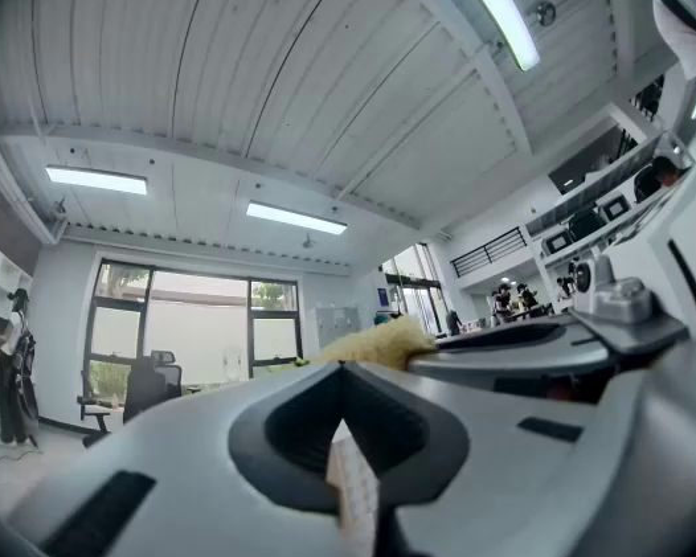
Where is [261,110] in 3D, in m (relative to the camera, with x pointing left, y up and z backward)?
(0.708, 1.371, -1.233)

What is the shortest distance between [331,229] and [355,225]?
795 mm

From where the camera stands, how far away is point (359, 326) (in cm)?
364.7

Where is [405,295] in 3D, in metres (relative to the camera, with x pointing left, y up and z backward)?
(-1.809, -0.553, -6.174)

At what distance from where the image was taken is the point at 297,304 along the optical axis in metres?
3.896

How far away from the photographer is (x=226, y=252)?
3.005 meters

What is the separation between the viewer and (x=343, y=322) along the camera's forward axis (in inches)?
137.34

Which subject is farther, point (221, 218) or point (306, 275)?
point (306, 275)

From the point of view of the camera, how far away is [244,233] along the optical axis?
2.766 meters

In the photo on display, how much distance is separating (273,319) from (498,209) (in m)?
8.833

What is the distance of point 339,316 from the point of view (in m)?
3.487

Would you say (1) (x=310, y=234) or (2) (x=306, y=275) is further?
(2) (x=306, y=275)

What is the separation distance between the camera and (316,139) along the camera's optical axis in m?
1.615

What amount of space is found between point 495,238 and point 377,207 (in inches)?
276.61

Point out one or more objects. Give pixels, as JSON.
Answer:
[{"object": "scrubber", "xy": [375, 342]}]

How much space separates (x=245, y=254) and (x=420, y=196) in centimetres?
297.5

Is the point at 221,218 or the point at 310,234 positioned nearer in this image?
the point at 221,218

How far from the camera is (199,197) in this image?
75.70 inches
